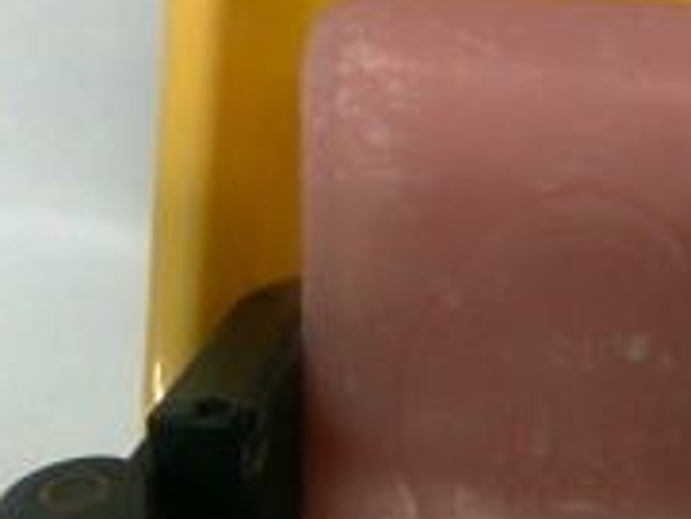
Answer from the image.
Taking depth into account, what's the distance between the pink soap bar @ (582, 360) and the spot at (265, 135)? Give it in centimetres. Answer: Somewhere around 5.1 cm.
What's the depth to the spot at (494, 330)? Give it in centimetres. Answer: Roughly 6.6 cm.
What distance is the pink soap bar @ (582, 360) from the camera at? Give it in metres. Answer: About 0.065 m.
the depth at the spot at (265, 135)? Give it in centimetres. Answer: Somewhere near 10.2 cm.
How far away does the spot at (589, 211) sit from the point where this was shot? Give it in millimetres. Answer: The depth is 63 mm.
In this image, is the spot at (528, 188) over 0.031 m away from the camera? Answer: yes
